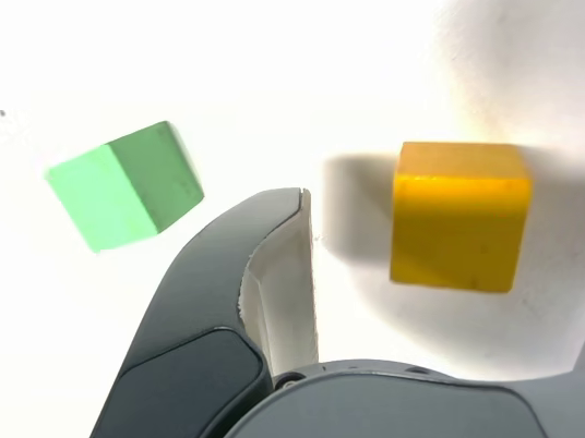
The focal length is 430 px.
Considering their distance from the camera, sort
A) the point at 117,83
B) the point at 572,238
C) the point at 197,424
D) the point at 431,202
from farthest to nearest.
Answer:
1. the point at 117,83
2. the point at 572,238
3. the point at 431,202
4. the point at 197,424

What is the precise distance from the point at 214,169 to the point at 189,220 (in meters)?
0.03

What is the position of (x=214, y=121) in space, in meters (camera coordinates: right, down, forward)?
(-0.034, -0.042, 0.188)

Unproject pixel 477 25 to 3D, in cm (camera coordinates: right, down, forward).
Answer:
(6.3, -6.5, 14.3)

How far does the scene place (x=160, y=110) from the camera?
0.635 ft

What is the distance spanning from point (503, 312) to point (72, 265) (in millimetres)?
236

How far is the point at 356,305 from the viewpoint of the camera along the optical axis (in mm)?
206

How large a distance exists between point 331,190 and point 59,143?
0.464 feet

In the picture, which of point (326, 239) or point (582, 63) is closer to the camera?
point (582, 63)

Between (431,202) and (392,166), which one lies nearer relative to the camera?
(431,202)

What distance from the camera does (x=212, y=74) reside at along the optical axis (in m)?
0.18

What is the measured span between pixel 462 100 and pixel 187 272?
0.12 metres

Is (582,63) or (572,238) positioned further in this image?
(572,238)

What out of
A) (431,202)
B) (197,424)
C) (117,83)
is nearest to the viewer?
(197,424)

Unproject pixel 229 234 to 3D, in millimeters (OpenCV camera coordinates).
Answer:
(-14, 4, 98)

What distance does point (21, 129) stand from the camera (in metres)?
0.22

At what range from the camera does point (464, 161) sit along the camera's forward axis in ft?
0.46

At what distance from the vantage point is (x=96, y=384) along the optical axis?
30.3cm

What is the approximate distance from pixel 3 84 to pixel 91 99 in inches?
1.99

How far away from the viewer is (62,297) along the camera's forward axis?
0.27 metres

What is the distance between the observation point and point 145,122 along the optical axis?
19.8cm

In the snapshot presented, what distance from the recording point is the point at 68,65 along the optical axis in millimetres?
199

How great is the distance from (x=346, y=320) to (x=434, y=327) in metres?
0.04
